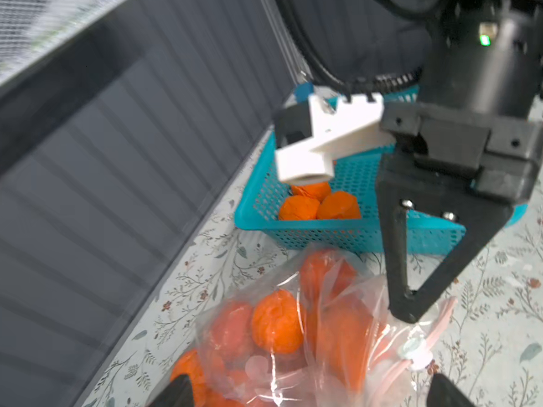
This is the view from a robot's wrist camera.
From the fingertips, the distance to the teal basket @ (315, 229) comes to 11.0 inches.
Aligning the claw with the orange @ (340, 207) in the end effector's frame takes 1.8 inches right and 3.8 inches down.
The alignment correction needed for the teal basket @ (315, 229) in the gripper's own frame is 0.4 inches right and 3.8 inches down.
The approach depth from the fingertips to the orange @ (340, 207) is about 12.7 inches.
